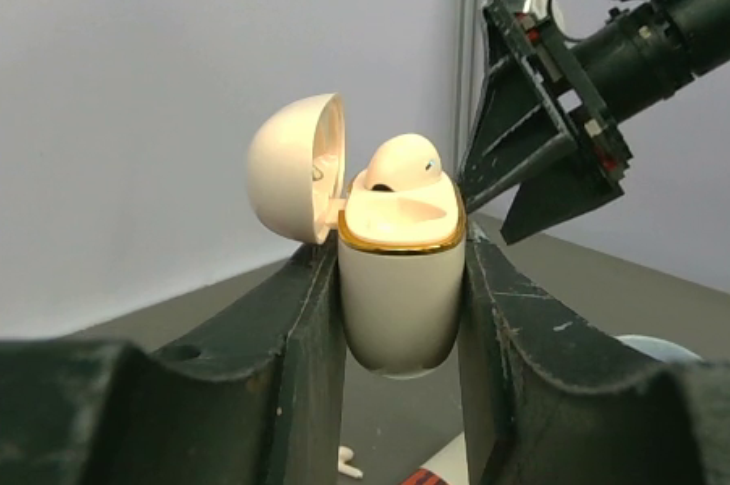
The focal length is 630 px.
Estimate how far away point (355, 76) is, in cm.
91.5
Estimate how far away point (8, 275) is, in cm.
63.3
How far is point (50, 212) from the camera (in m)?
0.651
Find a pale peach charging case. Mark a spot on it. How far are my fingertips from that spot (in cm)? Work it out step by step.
Where the fingertips would meet: pixel (402, 234), depth ~ 14.9 cm
Pale peach charging case: pixel (398, 282), depth ~ 11.3 cm
Forward = object depth - fingertip depth = 11.3 - 14.9 = -3.6 cm
Right of the fingertips ~ -0.1 cm
Down from the fingertips ~ 0.4 cm
Total distance = sqrt(forward**2 + right**2 + down**2) = sqrt((-3.6)**2 + (-0.1)**2 + 0.4**2) = 3.6 cm
